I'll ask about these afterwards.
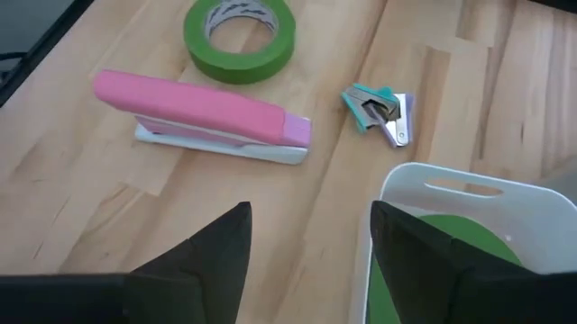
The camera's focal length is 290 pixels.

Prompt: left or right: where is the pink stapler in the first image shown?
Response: Left.

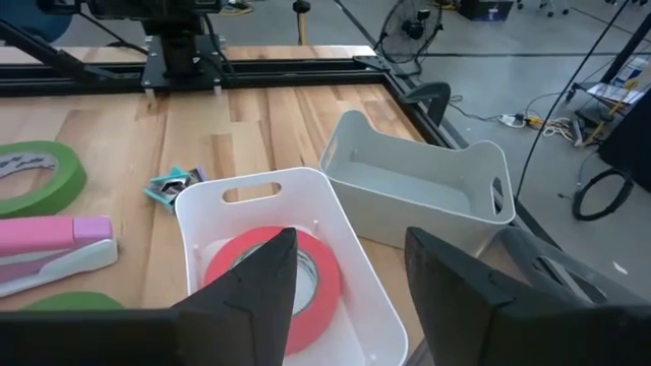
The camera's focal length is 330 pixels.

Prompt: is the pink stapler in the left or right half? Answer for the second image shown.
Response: Left.

